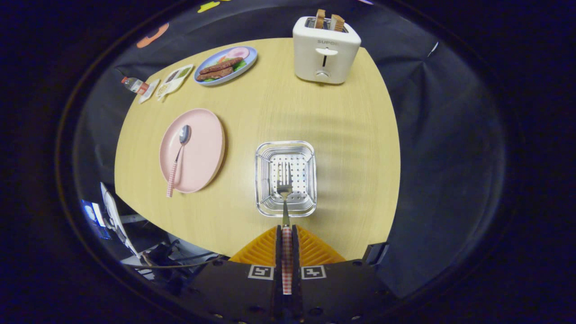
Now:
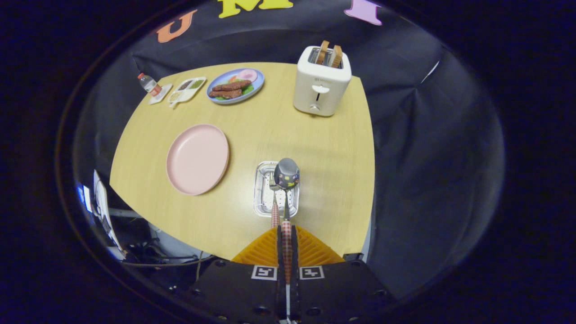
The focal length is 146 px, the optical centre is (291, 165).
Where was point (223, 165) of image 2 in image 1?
[220, 152]
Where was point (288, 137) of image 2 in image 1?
[293, 110]
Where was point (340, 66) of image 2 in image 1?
[344, 31]
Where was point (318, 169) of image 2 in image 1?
[335, 146]
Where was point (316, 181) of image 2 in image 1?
[333, 158]
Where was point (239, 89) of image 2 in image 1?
[230, 67]
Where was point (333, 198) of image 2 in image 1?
[355, 181]
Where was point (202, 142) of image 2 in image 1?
[195, 129]
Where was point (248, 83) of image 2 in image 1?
[239, 60]
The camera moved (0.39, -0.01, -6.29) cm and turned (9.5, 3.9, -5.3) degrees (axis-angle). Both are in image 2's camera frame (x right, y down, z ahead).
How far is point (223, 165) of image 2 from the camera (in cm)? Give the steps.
Match in image 1: (220, 152)
Lens distortion: too large to triangulate
Depth: about 31.5 cm
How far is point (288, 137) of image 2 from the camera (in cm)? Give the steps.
Match in image 1: (293, 110)
Lens distortion: too large to triangulate
Depth: about 36.2 cm
